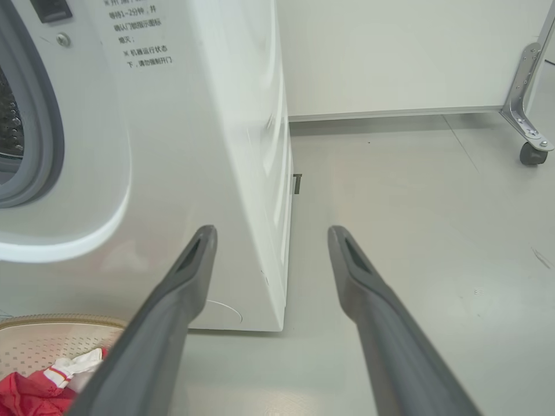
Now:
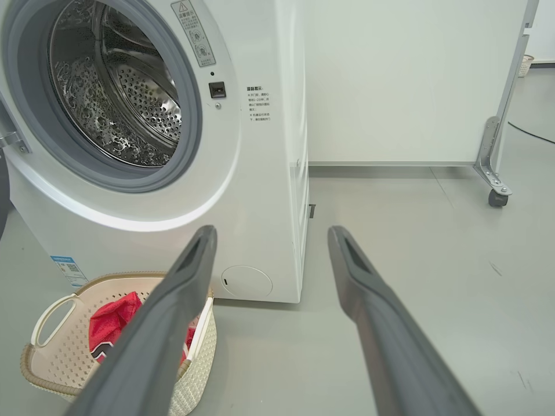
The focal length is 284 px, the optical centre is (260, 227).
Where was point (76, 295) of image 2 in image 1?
out of view
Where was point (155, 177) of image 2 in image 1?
[18, 181]
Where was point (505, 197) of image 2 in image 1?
[545, 153]
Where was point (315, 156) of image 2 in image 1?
[298, 110]
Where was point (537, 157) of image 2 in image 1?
out of view
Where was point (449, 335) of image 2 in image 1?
[486, 364]
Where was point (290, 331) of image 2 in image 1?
[271, 369]
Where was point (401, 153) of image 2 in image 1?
[409, 98]
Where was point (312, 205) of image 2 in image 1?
[297, 175]
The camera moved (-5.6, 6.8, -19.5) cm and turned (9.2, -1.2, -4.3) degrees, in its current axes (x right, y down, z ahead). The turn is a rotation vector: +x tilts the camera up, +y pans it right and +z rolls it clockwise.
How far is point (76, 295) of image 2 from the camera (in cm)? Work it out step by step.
In image 1: out of view, so can't triangulate
Depth by eye ≈ 52.6 cm
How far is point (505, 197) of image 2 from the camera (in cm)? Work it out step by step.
In image 1: (545, 153)
Lens distortion: too large to triangulate
Depth by eye ≈ 80.5 cm
